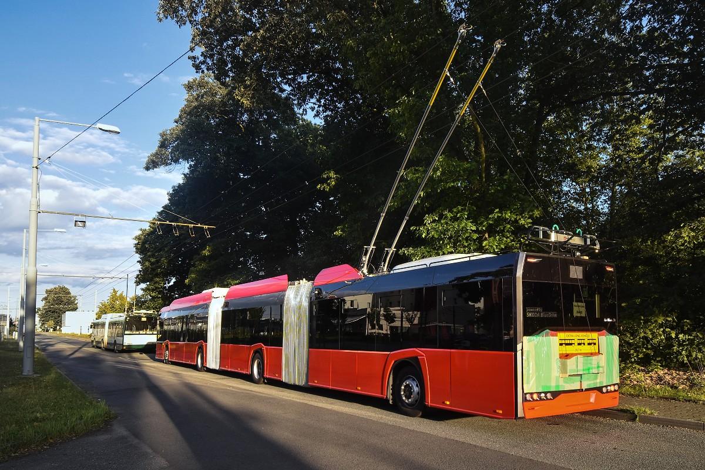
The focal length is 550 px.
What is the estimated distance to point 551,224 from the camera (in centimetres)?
1578

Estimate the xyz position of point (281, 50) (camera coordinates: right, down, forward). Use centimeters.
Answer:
(-297, -769, 2292)

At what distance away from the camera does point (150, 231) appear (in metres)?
44.0

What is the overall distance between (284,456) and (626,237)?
957cm

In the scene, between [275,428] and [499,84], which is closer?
[275,428]

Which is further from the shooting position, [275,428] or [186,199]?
[186,199]

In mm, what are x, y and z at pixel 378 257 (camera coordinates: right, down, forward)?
(1018, 901, 21938)

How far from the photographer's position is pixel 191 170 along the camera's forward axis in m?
34.8

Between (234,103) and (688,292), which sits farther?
(234,103)

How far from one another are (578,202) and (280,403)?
11158 millimetres

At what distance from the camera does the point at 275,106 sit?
24.8 metres

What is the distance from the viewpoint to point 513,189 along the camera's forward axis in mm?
15391

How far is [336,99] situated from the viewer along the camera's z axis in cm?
2595

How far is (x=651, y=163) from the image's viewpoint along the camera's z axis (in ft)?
43.7

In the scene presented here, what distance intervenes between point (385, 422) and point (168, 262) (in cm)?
3751

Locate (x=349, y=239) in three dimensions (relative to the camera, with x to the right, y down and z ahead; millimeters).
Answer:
(-135, 208, 23000)

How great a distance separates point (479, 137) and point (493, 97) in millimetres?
1471

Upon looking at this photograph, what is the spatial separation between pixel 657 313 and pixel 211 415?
31.4 ft

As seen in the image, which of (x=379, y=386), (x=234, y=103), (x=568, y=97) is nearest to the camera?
(x=379, y=386)

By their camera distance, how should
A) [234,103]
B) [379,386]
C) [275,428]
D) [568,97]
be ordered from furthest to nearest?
[234,103]
[568,97]
[379,386]
[275,428]

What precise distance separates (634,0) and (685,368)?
28.0 ft

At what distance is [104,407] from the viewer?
10.5m

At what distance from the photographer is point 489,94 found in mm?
16031
